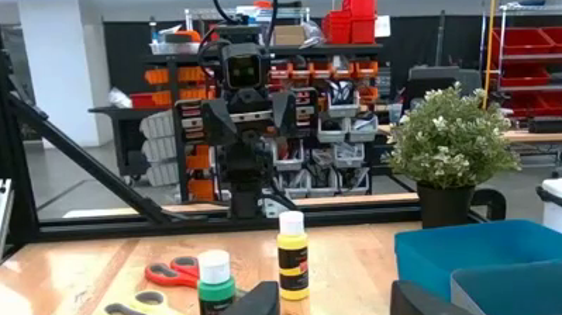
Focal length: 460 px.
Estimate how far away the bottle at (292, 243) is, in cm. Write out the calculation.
Actual span ≈ 9.9 cm
Edge pixels: (292, 211), (292, 298)
Apparent span = 298 − 211 = 87 px
Depth = focal length × actual span ÷ apparent span = 460 × 9.9 ÷ 87 = 52.3 cm
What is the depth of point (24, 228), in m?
0.728
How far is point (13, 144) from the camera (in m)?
0.690
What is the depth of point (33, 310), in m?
0.520
